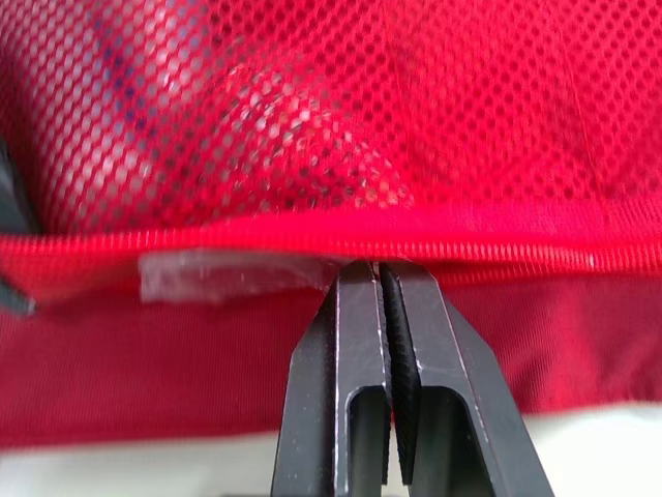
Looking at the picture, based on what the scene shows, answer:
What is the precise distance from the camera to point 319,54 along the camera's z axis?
109 millimetres

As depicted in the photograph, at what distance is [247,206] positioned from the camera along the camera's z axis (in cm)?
9.7

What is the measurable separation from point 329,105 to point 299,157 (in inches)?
0.69

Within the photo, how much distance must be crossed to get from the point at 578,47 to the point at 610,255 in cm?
6.5

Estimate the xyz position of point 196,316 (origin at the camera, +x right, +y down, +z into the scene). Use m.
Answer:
(-0.039, 0.021, 0.115)

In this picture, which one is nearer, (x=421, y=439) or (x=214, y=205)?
(x=421, y=439)

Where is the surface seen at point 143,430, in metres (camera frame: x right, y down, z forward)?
(-0.052, 0.051, 0.108)

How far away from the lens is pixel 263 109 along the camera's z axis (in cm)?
10.0

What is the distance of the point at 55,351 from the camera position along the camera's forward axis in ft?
0.375

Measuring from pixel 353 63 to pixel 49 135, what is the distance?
0.271ft

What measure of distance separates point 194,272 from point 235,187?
24mm

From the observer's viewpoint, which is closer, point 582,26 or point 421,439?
point 421,439

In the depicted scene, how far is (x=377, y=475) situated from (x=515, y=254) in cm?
5.7

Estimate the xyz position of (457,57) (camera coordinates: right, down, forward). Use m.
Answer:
(0.037, -0.054, 0.114)

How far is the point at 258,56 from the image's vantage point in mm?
104

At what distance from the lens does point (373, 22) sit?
113 mm

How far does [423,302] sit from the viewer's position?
0.232 feet

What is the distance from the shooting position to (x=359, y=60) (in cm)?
11.1

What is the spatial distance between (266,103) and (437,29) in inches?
2.21

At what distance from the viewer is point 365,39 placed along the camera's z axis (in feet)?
0.367

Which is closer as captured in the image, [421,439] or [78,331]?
[421,439]
